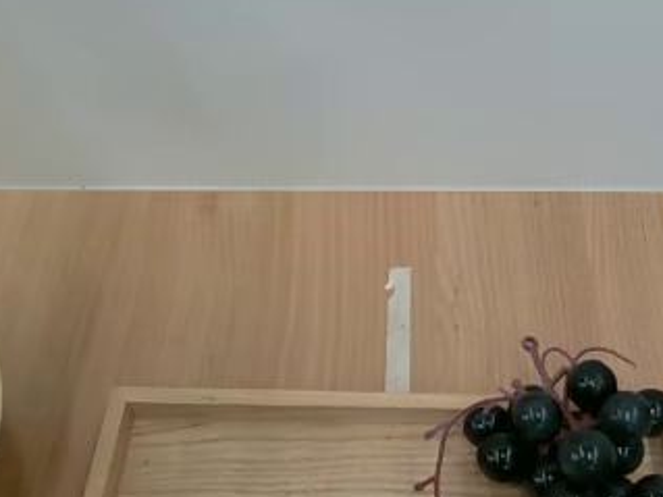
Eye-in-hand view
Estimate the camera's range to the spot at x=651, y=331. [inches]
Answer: Roughly 15.6 inches.
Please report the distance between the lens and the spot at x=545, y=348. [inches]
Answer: Estimated at 15.6 inches.
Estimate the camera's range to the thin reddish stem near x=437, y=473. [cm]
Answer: Estimated at 34.6 centimeters.
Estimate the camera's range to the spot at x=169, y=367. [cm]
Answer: 40.9 centimeters from the camera.
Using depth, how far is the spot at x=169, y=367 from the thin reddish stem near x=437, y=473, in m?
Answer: Somewhere around 0.147 meters.
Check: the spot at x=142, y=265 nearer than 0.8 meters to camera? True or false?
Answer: true
